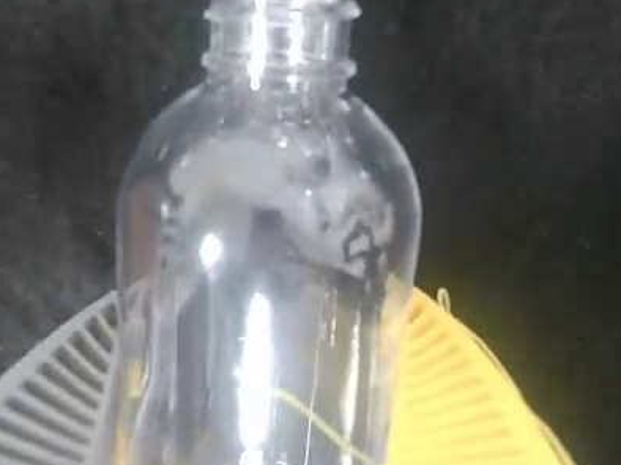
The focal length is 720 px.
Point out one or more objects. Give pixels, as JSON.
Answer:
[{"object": "clear bottle", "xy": [267, 259]}]

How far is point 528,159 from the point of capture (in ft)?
0.393

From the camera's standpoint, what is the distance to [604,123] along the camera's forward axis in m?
0.118

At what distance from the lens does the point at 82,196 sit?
12.2 cm

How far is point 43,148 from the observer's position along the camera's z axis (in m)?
0.120

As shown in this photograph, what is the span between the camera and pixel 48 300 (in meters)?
0.128

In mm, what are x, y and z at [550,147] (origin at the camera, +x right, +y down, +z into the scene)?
(39, -14, 119)

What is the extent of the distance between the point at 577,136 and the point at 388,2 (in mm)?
37

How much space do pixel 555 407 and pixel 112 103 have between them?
0.094 meters

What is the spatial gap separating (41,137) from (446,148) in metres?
0.068

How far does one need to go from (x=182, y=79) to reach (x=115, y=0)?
1.6 cm

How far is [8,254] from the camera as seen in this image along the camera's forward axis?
0.414 ft

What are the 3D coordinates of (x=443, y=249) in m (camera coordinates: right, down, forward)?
(0.023, 0.003, 0.125)

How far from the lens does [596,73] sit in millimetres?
116

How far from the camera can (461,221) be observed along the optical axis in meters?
0.123
